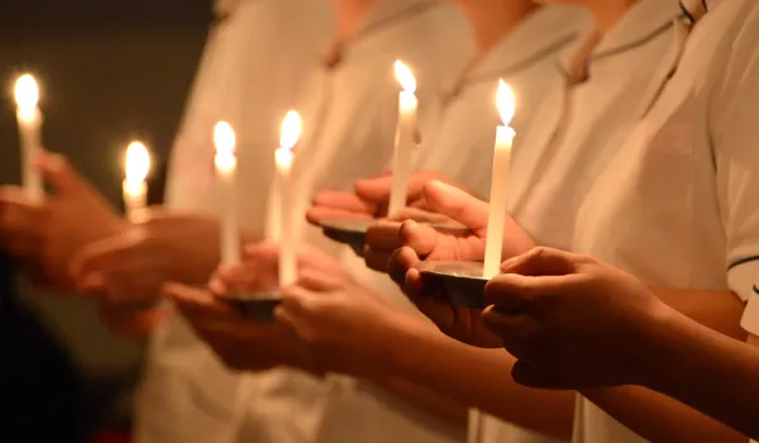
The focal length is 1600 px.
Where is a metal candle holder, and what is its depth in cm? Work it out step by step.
Location: (457, 281)
Opposite edges: (418, 265), (483, 294)
Size in the image = √((483 - 418)² + (294 - 265)²) = 71 px
Real size ≈ 5.6 cm
Distance from the camera = focal length × real size / size in the image = 1600 × 5.6 / 71 = 126.2 cm
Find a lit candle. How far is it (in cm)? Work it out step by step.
Location: (499, 180)
Opposite edges: (491, 276), (506, 86)
Size in the image = √((506 - 491)² + (276 - 86)²) = 191 px
Real size ≈ 14.8 cm
Distance from the camera = focal length × real size / size in the image = 1600 × 14.8 / 191 = 124.0 cm
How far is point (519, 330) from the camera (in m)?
1.17
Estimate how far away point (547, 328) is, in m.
1.16
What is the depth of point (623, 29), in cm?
156.2
